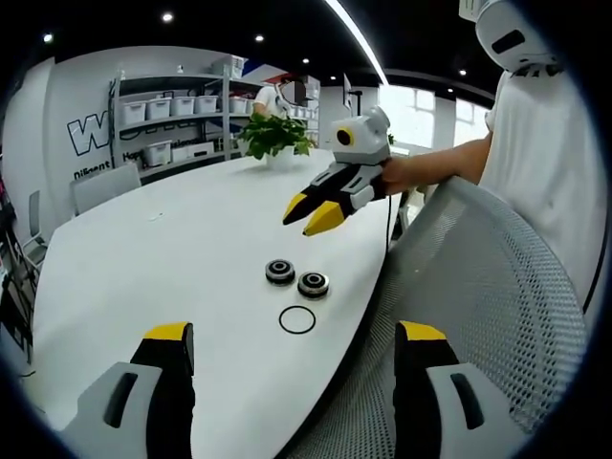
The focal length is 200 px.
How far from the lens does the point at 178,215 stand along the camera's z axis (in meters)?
0.50

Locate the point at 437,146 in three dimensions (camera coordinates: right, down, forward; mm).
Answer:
(3661, -2358, 4222)

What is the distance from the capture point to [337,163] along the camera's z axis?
292mm

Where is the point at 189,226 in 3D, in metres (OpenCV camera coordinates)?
(-0.276, -0.019, 0.444)

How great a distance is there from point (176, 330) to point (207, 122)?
3208mm

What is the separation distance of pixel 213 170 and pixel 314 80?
4.61m

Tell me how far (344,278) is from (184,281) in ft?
0.84

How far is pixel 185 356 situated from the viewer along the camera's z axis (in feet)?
0.23

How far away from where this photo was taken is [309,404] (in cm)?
13.9

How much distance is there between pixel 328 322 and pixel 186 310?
18.9 centimetres

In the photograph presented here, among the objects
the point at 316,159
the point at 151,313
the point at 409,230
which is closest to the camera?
the point at 151,313

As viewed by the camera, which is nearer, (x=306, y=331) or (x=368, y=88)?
(x=306, y=331)

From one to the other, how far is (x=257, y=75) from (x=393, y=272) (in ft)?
14.04

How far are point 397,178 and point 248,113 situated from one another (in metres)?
3.00

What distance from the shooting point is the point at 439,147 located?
420.3 cm

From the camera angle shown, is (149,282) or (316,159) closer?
(149,282)

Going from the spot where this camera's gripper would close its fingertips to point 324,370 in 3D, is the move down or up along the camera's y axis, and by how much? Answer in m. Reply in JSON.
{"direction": "down", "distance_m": 0.081}

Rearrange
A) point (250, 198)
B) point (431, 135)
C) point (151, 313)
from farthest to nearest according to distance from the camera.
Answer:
point (431, 135), point (250, 198), point (151, 313)

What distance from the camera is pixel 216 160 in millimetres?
2673

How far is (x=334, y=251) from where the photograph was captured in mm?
367

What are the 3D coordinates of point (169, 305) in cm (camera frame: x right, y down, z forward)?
(-19.0, 10.3, 23.2)

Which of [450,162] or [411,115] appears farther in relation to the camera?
[411,115]

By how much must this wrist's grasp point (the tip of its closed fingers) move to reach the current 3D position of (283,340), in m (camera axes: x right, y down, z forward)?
(-0.025, 0.062, 0.089)

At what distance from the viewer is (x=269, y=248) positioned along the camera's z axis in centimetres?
37.3

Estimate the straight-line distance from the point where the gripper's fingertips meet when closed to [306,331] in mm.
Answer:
117

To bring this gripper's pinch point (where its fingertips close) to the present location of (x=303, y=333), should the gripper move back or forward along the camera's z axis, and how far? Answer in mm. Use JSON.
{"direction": "forward", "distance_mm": 100}

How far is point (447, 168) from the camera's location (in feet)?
0.85
